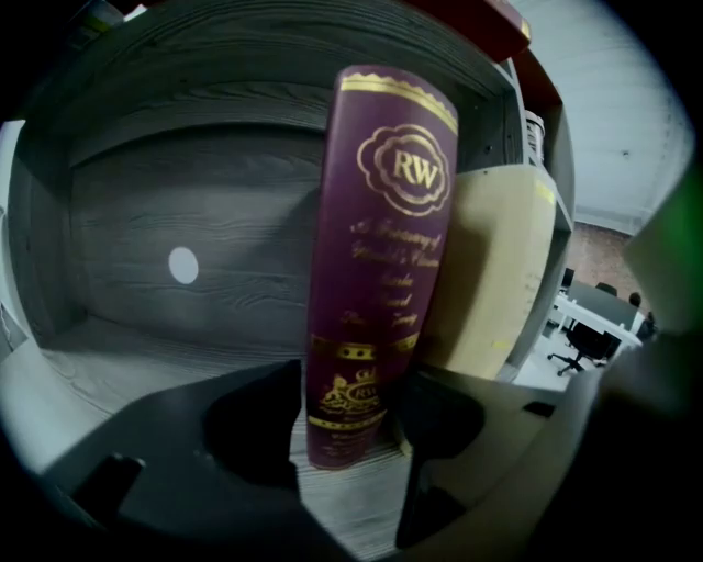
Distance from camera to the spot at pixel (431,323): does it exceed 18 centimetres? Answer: Nope
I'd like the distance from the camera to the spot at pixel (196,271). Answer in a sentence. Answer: The camera depth at the spot at pixel (196,271) is 16.2 centimetres.
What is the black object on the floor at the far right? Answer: An office chair
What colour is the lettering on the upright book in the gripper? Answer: The lettering is gold.
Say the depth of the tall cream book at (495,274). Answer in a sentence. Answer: In this image, the depth of the tall cream book at (495,274) is roughly 6.4 centimetres.
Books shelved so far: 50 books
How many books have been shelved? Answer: 50 books have been shelved so far.
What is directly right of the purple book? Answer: A cream-coloured book
